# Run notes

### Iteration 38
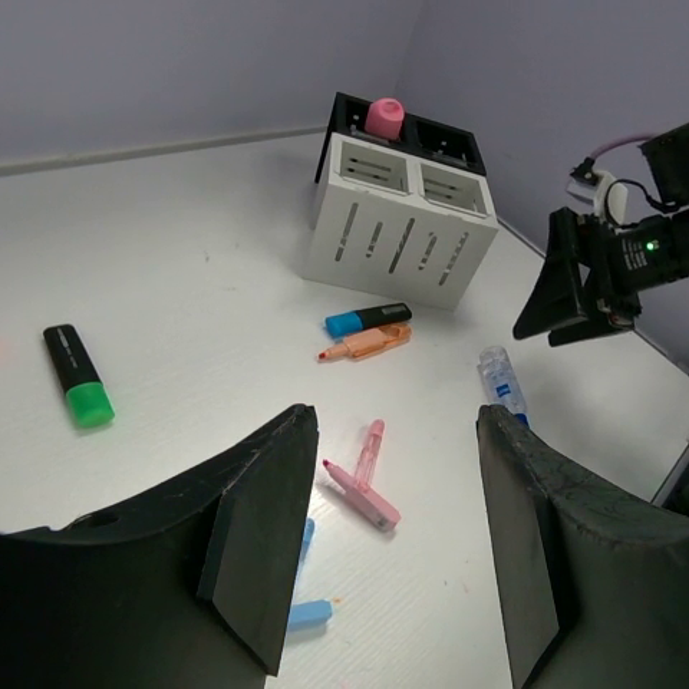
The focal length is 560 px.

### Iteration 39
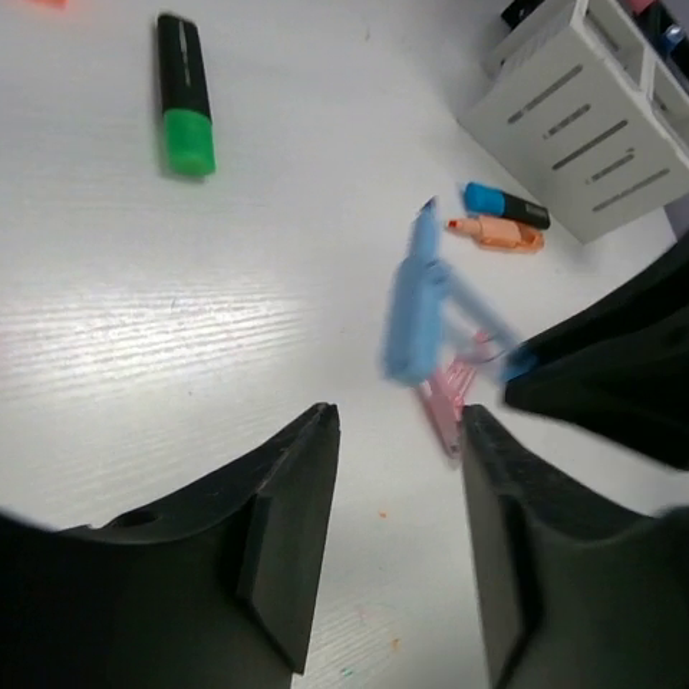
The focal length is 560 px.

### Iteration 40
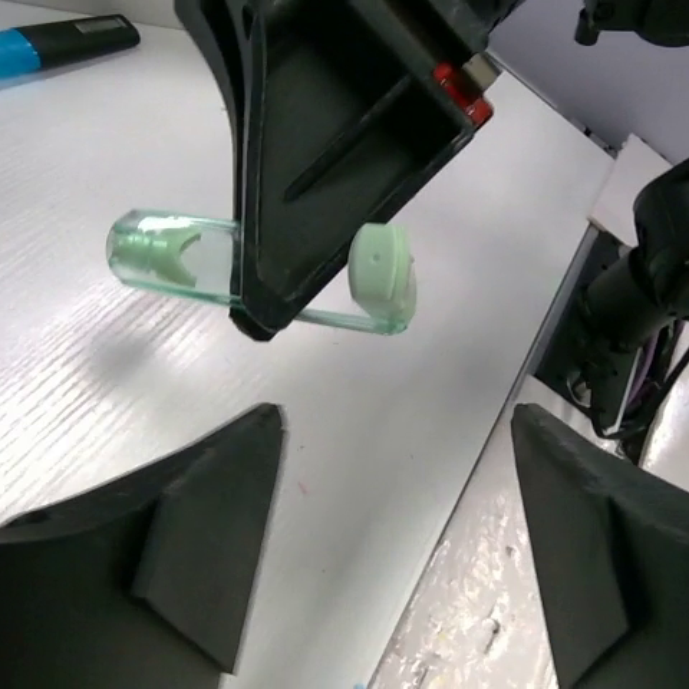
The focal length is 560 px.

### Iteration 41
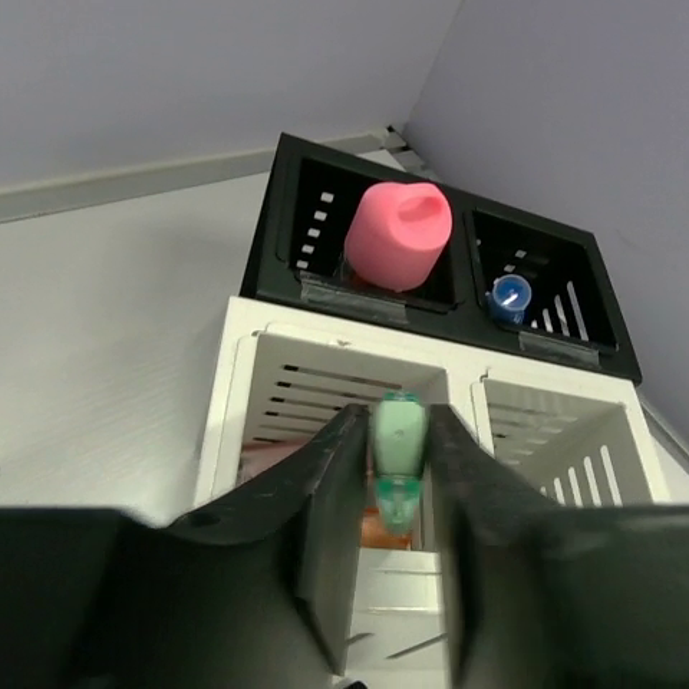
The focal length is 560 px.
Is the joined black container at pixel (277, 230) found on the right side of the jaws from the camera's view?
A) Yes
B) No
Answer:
B)
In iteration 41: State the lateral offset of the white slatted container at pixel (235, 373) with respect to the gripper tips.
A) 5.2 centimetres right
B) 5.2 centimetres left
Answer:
B)
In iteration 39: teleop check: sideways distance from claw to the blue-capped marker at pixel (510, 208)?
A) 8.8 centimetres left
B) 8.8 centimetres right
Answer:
B)
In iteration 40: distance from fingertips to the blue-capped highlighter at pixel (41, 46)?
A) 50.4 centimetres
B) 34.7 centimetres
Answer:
B)
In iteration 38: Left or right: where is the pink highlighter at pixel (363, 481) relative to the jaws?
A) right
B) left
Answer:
B)
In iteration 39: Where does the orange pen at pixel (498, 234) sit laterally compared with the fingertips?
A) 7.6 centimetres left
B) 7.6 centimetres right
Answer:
B)
